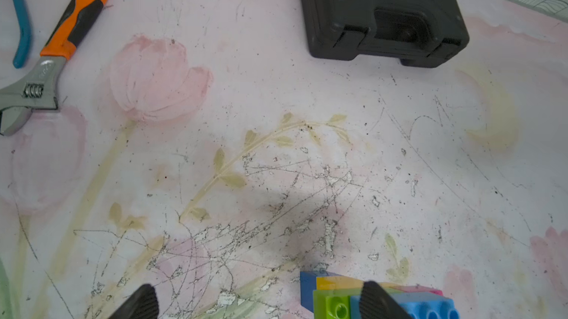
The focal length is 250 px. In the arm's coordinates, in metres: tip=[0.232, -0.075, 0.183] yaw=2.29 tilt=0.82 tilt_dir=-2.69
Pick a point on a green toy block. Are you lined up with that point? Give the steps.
Green toy block: pixel (332, 303)
Where the gripper would land, going straight down: (211, 263)
Gap right in the image: about 0.066 m
Gap up in the image: about -0.016 m
Image right, in the arm's axes = (cos(yaw), sin(yaw)) = (cos(2.29), sin(2.29)) = (-0.659, 0.752)
Image up, in the arm's axes = (-sin(yaw), cos(yaw)) = (-0.752, -0.659)
Move = gap right * image right + gap up * image up = 0.066 * (-0.659, 0.752) + (-0.016) * (-0.752, -0.659) = (-0.031, 0.060) m
Goal = tip + move = (0.232, -0.075) + (-0.031, 0.060) = (0.201, -0.015) m
Length of the move = sqrt((-0.031)^2 + 0.060^2) = 0.068 m
Lined up (within 0.02 m)? 0.068 >= 0.02, so no
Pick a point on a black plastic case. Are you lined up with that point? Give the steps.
Black plastic case: pixel (379, 5)
Where the gripper would land, going straight down: (211, 263)
Gap right in the image: about 0.192 m
Gap up in the image: about 0.296 m
Image right, in the arm's axes = (cos(yaw), sin(yaw)) = (cos(2.29), sin(2.29)) = (-0.659, 0.752)
Image up, in the arm's axes = (-sin(yaw), cos(yaw)) = (-0.752, -0.659)
Move = gap right * image right + gap up * image up = 0.192 * (-0.659, 0.752) + 0.296 * (-0.752, -0.659) = (-0.349, -0.051) m
Goal = tip + move = (0.232, -0.075) + (-0.349, -0.051) = (-0.117, -0.126) m
Length of the move = sqrt((-0.349)^2 + (-0.051)^2) = 0.353 m
Lined up (within 0.02 m)? 0.353 >= 0.02, so no
